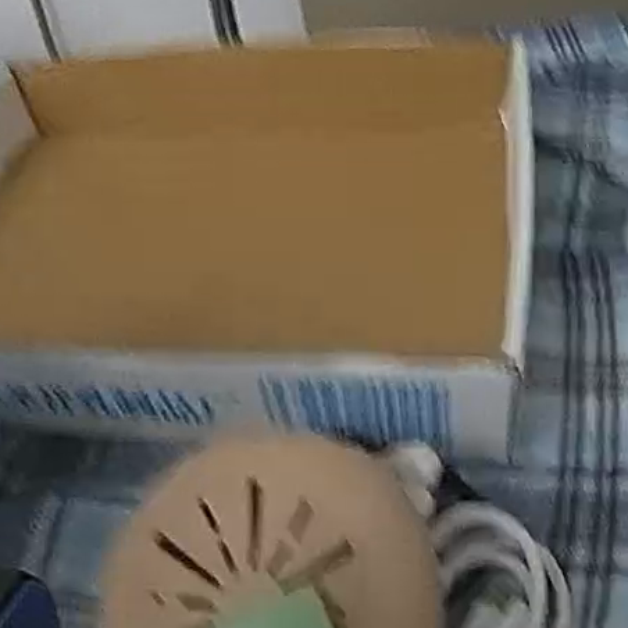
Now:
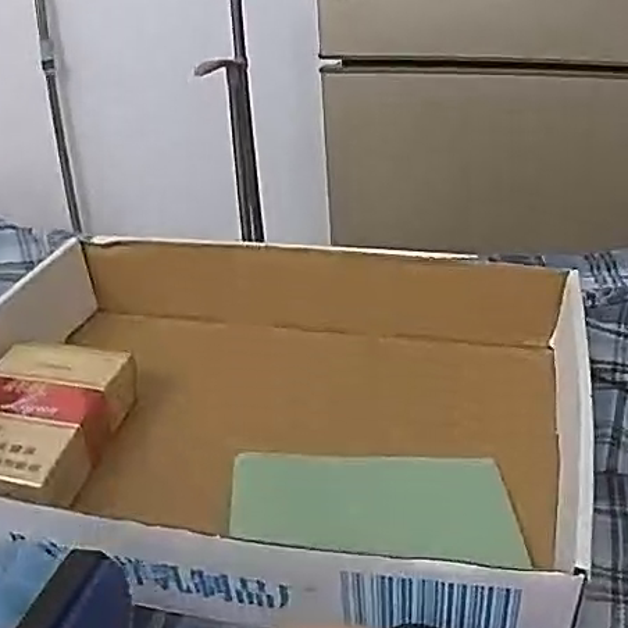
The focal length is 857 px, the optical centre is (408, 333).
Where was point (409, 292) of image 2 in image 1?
[348, 78]
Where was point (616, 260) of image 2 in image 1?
[576, 29]
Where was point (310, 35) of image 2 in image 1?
out of view
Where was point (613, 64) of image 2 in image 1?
out of view
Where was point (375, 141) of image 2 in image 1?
out of view
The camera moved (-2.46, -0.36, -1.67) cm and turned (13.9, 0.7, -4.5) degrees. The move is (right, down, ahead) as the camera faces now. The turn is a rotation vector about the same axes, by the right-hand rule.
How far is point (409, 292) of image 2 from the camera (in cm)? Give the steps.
Same point in image 1: (348, 78)
Lens distortion: too large to triangulate
Estimated depth ~ 38.1 cm
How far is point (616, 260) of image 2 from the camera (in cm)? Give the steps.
Same point in image 1: (576, 29)
Lens distortion: too large to triangulate
Estimated depth ~ 47.3 cm
